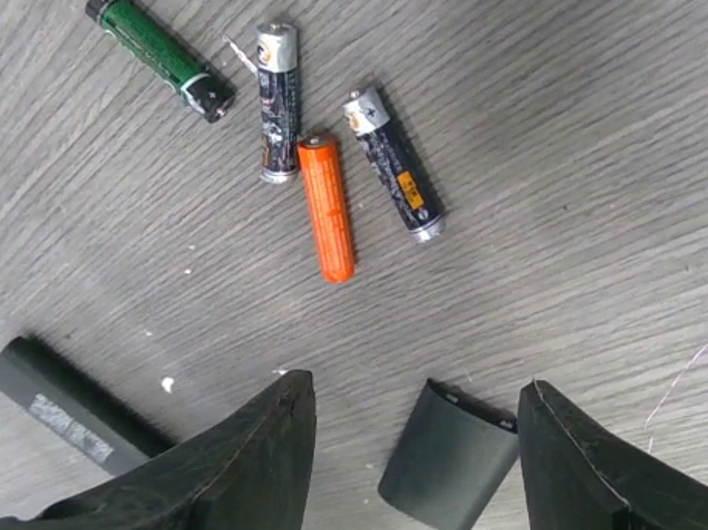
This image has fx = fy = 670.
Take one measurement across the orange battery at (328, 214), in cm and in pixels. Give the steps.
True span ≈ 4.4 cm
Endpoints: (314, 134), (340, 282)
Span in the image = √((340 − 314)² + (282 − 134)²) = 150 px
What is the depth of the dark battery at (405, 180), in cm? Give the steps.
True span ≈ 4.2 cm
Endpoints: (355, 92), (436, 234)
Span in the image = √((436 − 355)² + (234 − 92)²) = 163 px
Depth = focal length × true span ÷ span in the image = 670 × 4.2 ÷ 163 = 17.3 cm
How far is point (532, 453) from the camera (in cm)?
12.3
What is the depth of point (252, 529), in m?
0.093
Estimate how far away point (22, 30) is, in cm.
19.7
